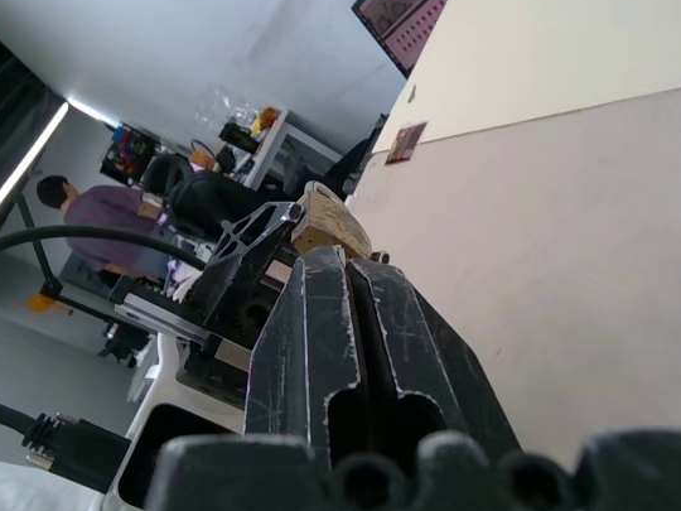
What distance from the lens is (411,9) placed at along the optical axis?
2.875 ft

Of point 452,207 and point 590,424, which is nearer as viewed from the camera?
point 590,424

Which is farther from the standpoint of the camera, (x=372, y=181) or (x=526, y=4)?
(x=372, y=181)

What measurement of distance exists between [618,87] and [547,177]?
0.217 ft

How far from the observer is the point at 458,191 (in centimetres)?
42.6

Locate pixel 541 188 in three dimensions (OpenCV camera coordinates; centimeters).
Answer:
(13.1, -4.4, 33.0)

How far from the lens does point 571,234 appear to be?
0.288 m

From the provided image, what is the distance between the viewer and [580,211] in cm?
29.0

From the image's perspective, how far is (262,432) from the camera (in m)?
0.064

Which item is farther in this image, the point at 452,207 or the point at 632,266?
the point at 452,207

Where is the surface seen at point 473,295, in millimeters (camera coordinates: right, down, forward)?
(88, 27, 338)

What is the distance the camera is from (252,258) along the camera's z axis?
162 millimetres

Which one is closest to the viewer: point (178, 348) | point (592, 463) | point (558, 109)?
point (592, 463)

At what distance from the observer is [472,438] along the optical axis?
6.4 cm

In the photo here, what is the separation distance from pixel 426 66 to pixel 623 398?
0.538 metres

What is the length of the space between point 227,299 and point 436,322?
0.355 ft

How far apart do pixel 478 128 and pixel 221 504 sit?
1.455 ft

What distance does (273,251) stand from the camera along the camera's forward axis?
0.527 ft

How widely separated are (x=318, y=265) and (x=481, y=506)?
4.1 centimetres

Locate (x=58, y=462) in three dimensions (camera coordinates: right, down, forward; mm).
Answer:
(-89, 65, 151)

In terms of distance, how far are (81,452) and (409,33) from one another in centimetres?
92.5

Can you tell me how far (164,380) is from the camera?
0.165 metres

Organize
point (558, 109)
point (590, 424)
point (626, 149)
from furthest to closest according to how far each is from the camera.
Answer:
1. point (558, 109)
2. point (626, 149)
3. point (590, 424)
